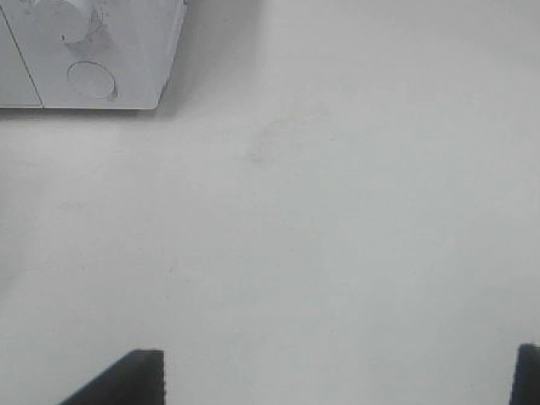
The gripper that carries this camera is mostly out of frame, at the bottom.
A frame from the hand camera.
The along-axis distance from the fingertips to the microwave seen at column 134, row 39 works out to 369 millimetres.
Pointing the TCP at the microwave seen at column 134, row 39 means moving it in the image up.
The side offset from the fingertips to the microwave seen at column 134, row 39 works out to 142 millimetres to the left.
